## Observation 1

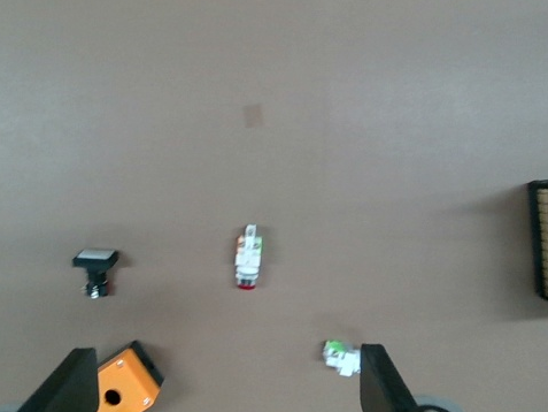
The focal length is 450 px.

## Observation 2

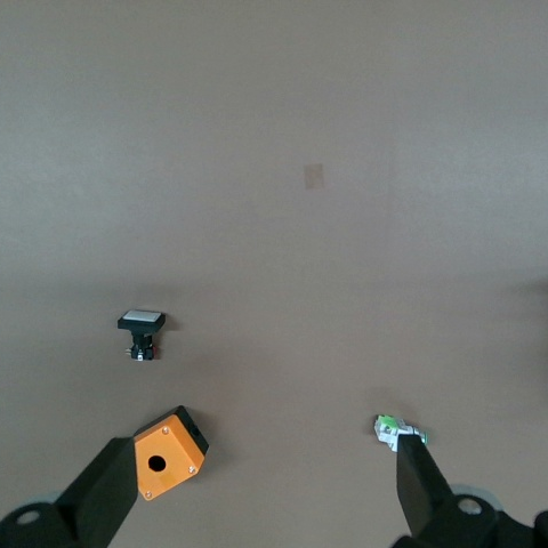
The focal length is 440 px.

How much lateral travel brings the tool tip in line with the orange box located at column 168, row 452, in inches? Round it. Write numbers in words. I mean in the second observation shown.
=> Left by six inches.
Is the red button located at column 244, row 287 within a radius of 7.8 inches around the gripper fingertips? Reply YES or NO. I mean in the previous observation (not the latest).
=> NO.
